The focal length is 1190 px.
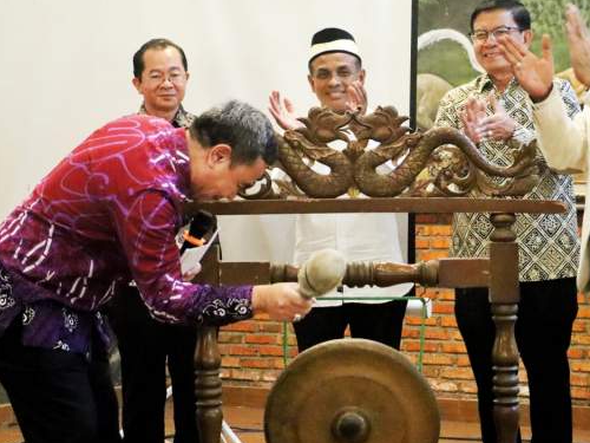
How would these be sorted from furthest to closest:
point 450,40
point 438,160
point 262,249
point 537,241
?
point 450,40
point 262,249
point 537,241
point 438,160

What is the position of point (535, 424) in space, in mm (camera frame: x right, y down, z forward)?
(716, 605, 3558)

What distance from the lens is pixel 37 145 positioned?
427 centimetres

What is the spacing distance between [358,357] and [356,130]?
0.54 meters

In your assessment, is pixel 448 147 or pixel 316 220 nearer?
pixel 448 147

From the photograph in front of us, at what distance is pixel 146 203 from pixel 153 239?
0.07m

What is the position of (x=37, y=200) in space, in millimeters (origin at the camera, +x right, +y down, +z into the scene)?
(-521, -43, 2413)

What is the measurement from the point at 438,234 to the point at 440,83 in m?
0.71

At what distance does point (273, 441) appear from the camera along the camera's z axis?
9.17 feet

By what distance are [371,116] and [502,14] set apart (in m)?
0.92

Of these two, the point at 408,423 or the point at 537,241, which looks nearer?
the point at 408,423

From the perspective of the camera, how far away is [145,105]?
3843 millimetres

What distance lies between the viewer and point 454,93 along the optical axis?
12.1ft

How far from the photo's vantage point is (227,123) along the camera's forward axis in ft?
7.76

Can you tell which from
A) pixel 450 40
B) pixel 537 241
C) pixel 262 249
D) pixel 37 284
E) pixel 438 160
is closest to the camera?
pixel 37 284

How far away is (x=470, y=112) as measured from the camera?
3.10m

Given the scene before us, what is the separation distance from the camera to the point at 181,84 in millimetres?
3815

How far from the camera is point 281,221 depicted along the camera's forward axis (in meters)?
4.04

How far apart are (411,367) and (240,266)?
468 mm

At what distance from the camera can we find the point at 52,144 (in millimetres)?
4274

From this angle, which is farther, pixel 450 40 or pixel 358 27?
pixel 450 40

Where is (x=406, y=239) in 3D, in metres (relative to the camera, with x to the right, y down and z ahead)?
(0.38, 0.06, 4.01)

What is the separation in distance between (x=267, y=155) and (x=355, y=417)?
0.71 m
